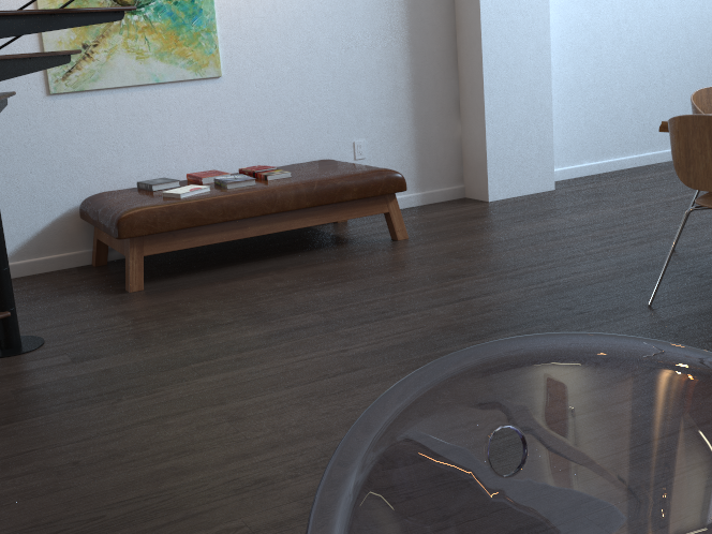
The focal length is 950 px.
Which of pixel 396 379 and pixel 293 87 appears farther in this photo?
pixel 293 87

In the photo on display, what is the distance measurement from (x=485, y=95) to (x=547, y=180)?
855mm

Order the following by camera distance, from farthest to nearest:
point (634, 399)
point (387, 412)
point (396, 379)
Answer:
1. point (396, 379)
2. point (634, 399)
3. point (387, 412)

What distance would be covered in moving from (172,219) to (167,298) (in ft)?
1.54

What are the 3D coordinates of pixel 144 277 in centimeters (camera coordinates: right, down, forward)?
(-122, 6, 541)

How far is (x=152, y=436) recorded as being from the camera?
318 cm

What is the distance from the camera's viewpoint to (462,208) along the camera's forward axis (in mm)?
6704

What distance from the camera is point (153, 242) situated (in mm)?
5143

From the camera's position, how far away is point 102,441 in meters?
3.17

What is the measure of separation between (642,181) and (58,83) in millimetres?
4253

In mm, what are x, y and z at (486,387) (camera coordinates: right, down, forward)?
(99, 92, 735)

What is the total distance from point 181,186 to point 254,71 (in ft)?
3.28

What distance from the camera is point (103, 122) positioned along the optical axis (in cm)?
575

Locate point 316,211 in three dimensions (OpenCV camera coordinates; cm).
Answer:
(-23, -33, 559)

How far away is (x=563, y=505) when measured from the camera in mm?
762

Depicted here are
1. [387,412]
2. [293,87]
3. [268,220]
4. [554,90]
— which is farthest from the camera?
[554,90]

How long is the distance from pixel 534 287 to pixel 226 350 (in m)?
1.54

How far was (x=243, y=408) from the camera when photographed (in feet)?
11.1

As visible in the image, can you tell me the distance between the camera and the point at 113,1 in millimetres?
5633

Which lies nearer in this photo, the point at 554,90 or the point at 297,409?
the point at 297,409

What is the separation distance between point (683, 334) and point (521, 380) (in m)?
3.28

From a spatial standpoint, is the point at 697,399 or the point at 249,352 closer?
the point at 697,399

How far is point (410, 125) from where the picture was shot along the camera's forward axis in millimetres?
6798
